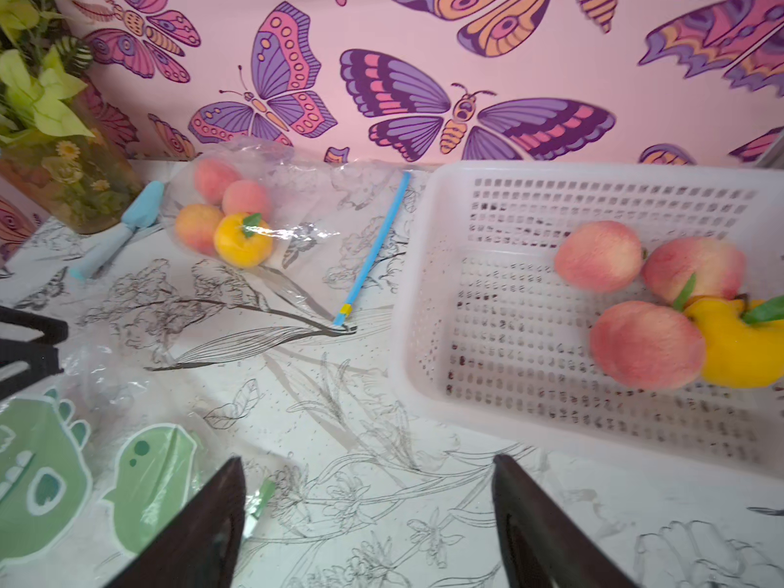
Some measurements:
> Which appears later when sweeping across the photo from left to right, the peach at <599, 258> or the yellow fruit at <243, 250>?
the peach
> In a mirror-image copy of this photo, is the peach at <599, 258> to the right or left of the yellow fruit at <243, 250>?
left
